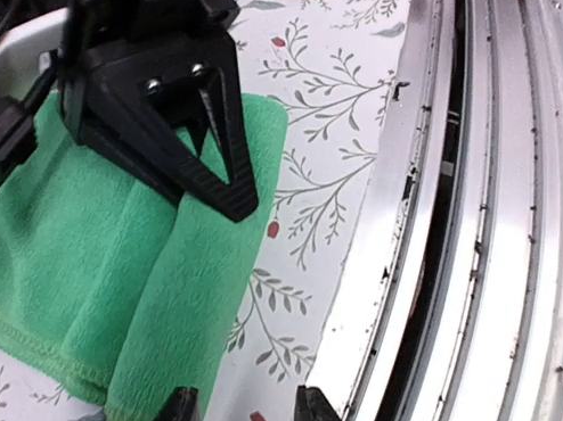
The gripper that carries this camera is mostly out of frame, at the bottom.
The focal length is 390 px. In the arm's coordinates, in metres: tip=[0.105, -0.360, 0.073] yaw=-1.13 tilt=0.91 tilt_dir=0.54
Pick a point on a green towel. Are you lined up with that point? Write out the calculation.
Green towel: pixel (106, 286)
Going straight down, the gripper lands at: (266, 396)
Offset right in the image ≈ -0.063 m
Offset up in the image ≈ 0.042 m
Image right, in the arm's axes = (cos(yaw), sin(yaw)) = (cos(-1.13), sin(-1.13)) = (0.427, -0.904)
Image up, in the arm's axes = (-sin(yaw), cos(yaw)) = (0.904, 0.427)
Move = offset right × image right + offset up × image up = -0.063 × (0.427, -0.904) + 0.042 × (0.904, 0.427) = (0.011, 0.075) m
New position = tip + move = (0.105, -0.360) + (0.011, 0.075) = (0.116, -0.285) m
Length of the move = √(0.011² + 0.075²) = 0.076 m
Lined up (within 0.02 m)? 0.076 ≥ 0.02, so no
